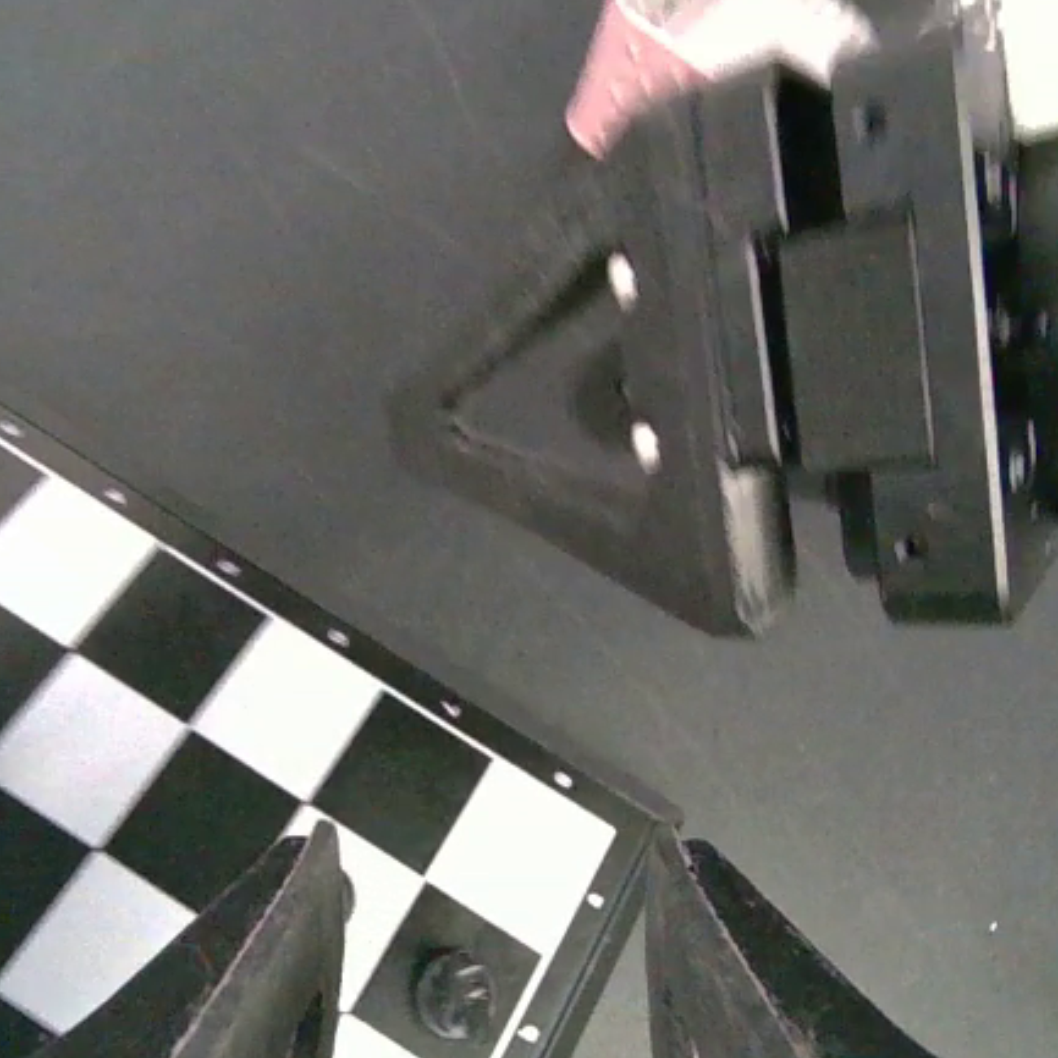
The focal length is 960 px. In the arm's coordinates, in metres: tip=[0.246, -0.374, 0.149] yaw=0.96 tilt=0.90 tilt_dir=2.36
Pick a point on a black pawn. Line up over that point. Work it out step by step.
Black pawn: pixel (453, 990)
Going straight down, the gripper lands at: (383, 947)
Error right in the image ~ 0.016 m
Error up in the image ~ -0.009 m
Image right, in the arm's axes = (cos(yaw), sin(yaw)) = (cos(0.96), sin(0.96)) = (0.574, 0.819)
Image up, in the arm's axes = (-sin(yaw), cos(yaw)) = (-0.819, 0.574)
Move = error right * image right + error up * image up = 0.016 * (0.574, 0.819) + (-0.009) * (-0.819, 0.574) = (0.017, 0.008) m
New position = tip + move = (0.246, -0.374) + (0.017, 0.008) = (0.263, -0.366) m
Distance to move = sqrt(0.017**2 + 0.008**2) = 0.019 m
Lined up before the move (within 0.02 m)? 0.019 < 0.02, so yes
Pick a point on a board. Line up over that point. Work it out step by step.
Board: pixel (160, 712)
Going straight down, the gripper lands at: (383, 947)
Error right in the image ~ -0.053 m
Error up in the image ~ 0.048 m
Image right, in the arm's axes = (cos(yaw), sin(yaw)) = (cos(0.96), sin(0.96)) = (0.574, 0.819)
Image up, in the arm's axes = (-sin(yaw), cos(yaw)) = (-0.819, 0.574)
Move = error right * image right + error up * image up = -0.053 * (0.574, 0.819) + 0.048 * (-0.819, 0.574) = (-0.070, -0.016) m
New position = tip + move = (0.246, -0.374) + (-0.070, -0.016) = (0.176, -0.390) m
Distance to move = sqrt((-0.070)**2 + (-0.016)**2) = 0.072 m
Lined up before the move (within 0.02 m)? 0.072 >= 0.02, so no
